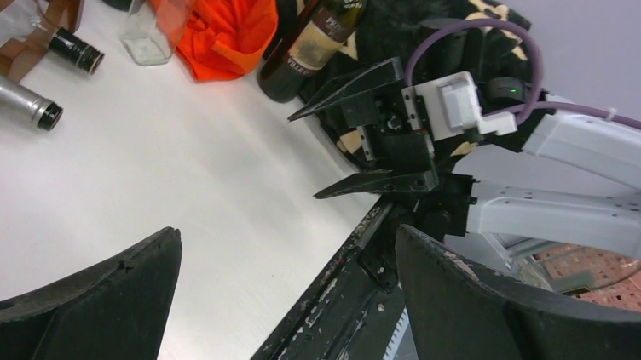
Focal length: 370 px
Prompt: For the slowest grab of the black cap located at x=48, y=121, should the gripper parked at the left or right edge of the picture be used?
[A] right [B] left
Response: A

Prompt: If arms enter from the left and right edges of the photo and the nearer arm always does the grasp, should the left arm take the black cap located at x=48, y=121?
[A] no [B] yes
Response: B

